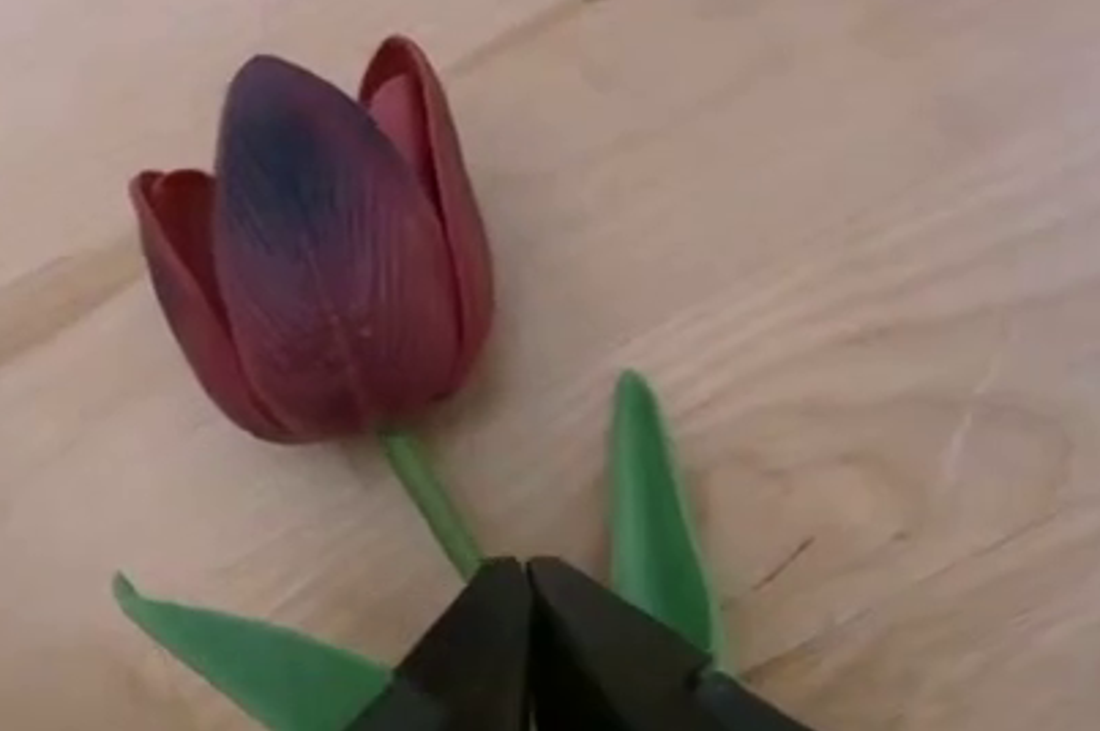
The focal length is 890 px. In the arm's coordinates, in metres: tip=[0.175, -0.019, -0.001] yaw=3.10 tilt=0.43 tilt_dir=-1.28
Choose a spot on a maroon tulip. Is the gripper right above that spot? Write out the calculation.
Maroon tulip: pixel (320, 252)
Where the gripper would land: (525, 590)
Error right in the image ≈ -0.022 m
Error up in the image ≈ 0.042 m
Image right, in the arm's axes = (cos(yaw), sin(yaw)) = (cos(3.10), sin(3.10)) = (-0.999, 0.042)
Image up, in the arm's axes = (-sin(yaw), cos(yaw)) = (-0.042, -0.999)
Move = error right · image right + error up · image up = -0.022 · (-0.999, 0.042) + 0.042 · (-0.042, -0.999) = (0.020, -0.043) m
Goal = tip + move = (0.175, -0.019) + (0.020, -0.043) = (0.195, -0.062) m
Length of the move = √(0.020² + (-0.043)²) = 0.047 m
Lined up (within 0.02 m)? 0.047 ≥ 0.02, so no
